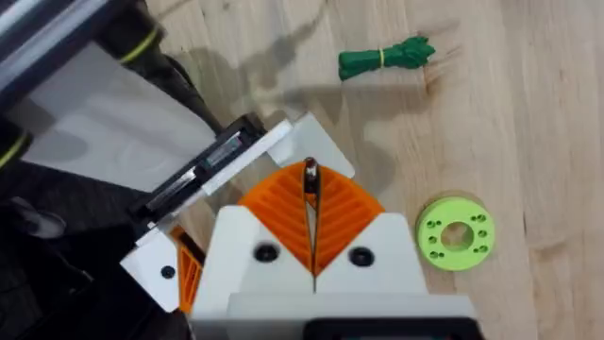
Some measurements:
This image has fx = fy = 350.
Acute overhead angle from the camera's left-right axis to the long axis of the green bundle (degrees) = 9
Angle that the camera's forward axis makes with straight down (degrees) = 13
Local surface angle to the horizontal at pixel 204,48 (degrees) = 0
